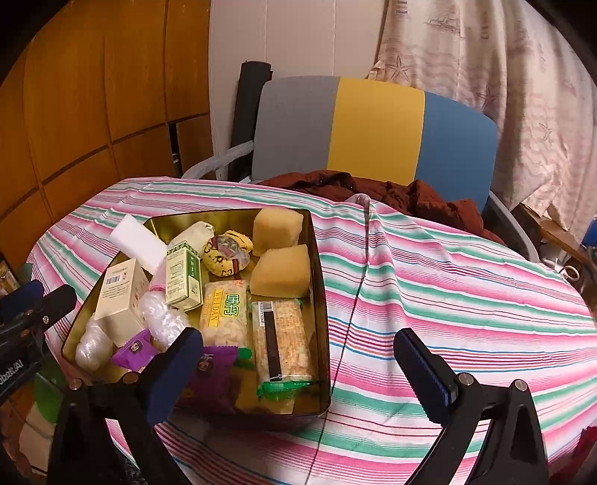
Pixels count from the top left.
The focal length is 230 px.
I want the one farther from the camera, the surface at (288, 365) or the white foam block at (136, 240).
My answer is the white foam block at (136, 240).
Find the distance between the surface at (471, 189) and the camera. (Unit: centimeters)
The depth is 74.2 centimeters.
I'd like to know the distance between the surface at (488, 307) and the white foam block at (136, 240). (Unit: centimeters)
It comes to 54.1 centimeters.
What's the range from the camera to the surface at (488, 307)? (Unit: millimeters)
Roughly 267 millimeters.
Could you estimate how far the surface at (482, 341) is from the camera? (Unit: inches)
That's 8.8 inches.
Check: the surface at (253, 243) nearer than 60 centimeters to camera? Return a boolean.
True
